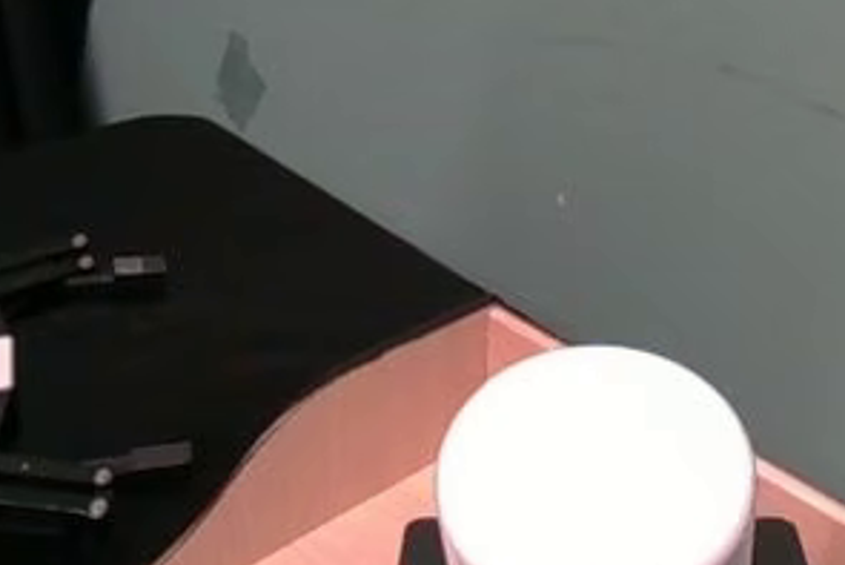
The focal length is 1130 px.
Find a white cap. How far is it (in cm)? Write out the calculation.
Pixel: (597, 466)
Edge pixels: (442, 536), (751, 536)
Span in pixels = 751 - 442 = 309 px
Physical span ~ 3.2 cm
Depth = focal length * physical span / span in pixels = 1130 * 3.2 / 309 = 11.7 cm
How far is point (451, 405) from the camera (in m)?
0.395
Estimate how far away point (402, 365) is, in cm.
37.0
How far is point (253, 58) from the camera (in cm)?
80.6
